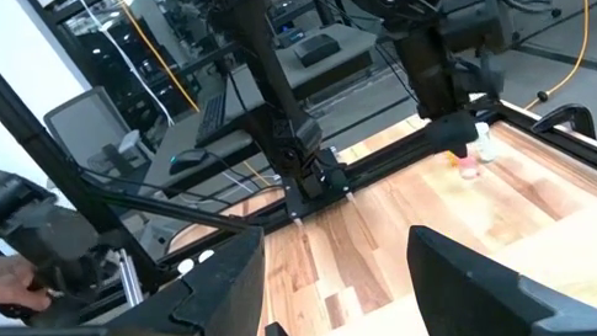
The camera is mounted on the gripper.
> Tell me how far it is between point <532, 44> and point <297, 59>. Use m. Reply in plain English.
That's roughly 2.54 m.
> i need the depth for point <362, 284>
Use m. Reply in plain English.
0.54 m or so.
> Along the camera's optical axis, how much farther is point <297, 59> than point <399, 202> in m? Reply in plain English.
By about 0.55 m.
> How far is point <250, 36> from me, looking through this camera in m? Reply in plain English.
Close to 0.60 m.
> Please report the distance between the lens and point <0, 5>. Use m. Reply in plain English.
Depth: 2.95 m.
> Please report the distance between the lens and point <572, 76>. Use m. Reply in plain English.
It's 2.32 m away.
